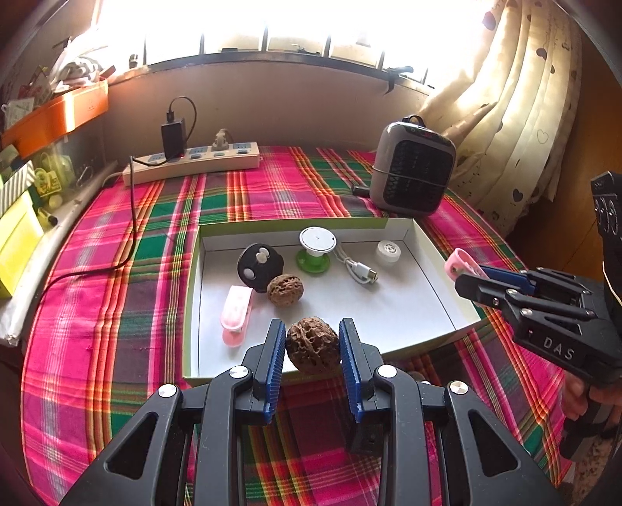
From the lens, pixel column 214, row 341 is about 16.9 centimeters away.
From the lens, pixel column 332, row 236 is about 22.5 centimeters away.
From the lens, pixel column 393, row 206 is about 32.3 centimeters away.
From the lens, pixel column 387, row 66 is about 41.9 centimeters away.
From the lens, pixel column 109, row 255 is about 20.7 centimeters away.
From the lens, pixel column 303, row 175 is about 38.6 centimeters away.
